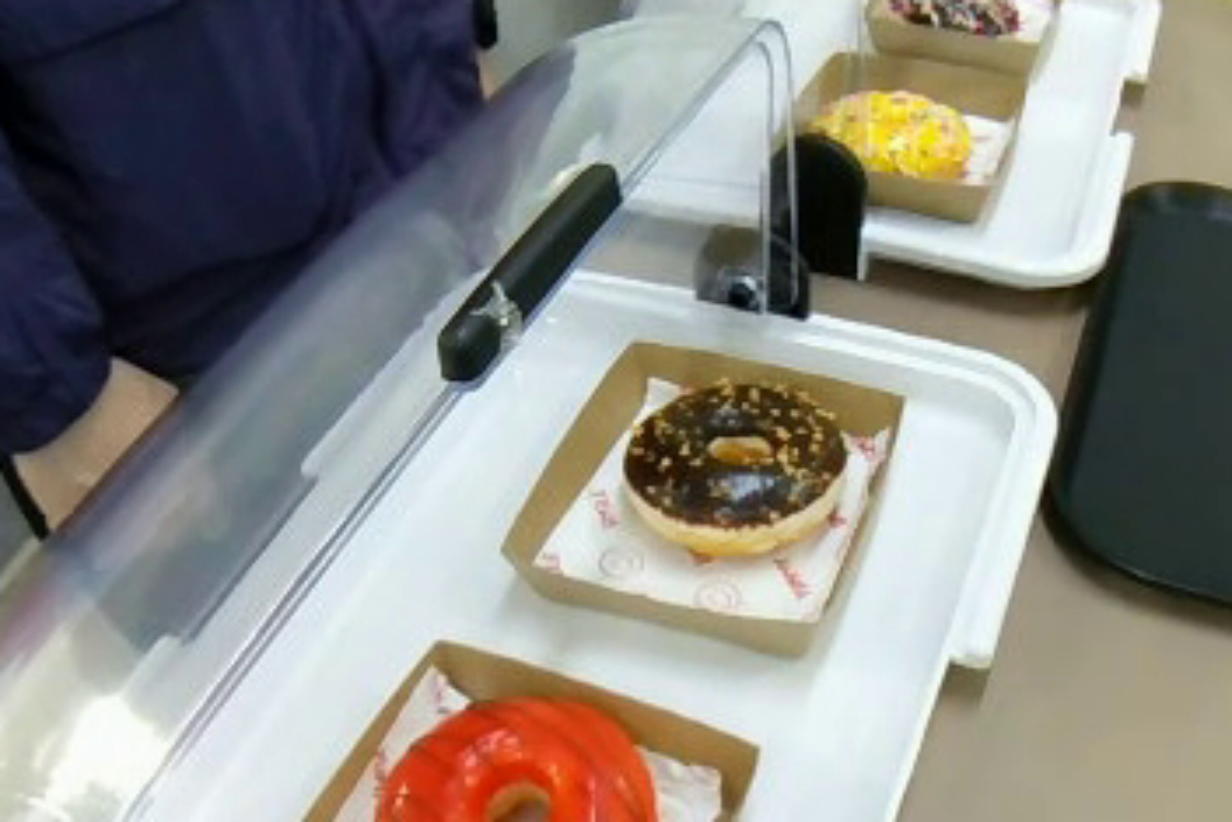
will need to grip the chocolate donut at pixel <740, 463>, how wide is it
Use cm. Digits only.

9.4

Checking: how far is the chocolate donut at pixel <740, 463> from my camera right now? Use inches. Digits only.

21.1

